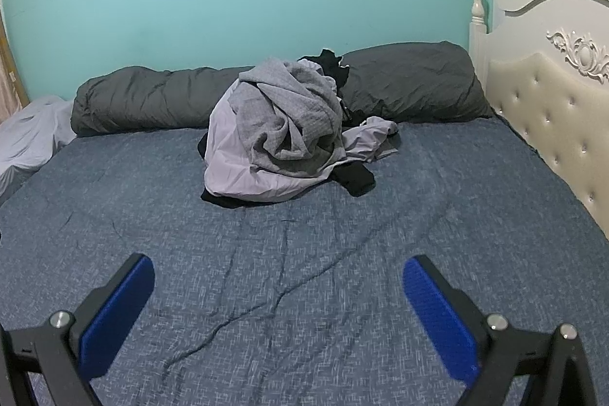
is the grey garment at (286, 108) thinner than 200 mm across
True or false? -> false
How far away from the viewer does the grey garment at (286, 108) sit? -> approximately 734 mm
